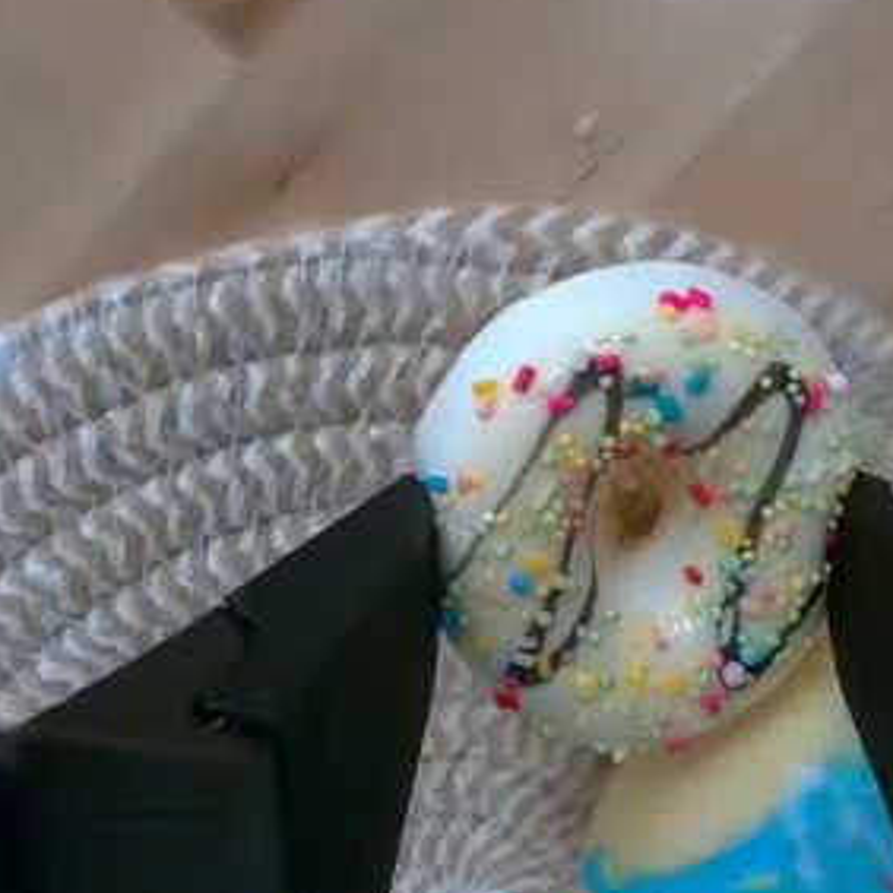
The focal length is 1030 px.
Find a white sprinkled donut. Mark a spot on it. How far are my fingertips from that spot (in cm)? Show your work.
Where the fingertips would meet: pixel (651, 535), depth: about 11.0 cm
White sprinkled donut: pixel (634, 441), depth: about 9.3 cm
Ahead = object depth - fingertip depth = 9.3 - 11.0 = -1.7 cm
Right of the fingertips: about -0.3 cm
Down from the fingertips: about -1.1 cm
Total distance = sqrt(ahead^2 + right^2 + down^2) = sqrt((-1.7)^2 + (-0.3)^2 + (-1.1)^2) = 2.0 cm
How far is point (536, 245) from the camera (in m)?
0.121
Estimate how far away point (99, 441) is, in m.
0.117
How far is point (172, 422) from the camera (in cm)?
11.8
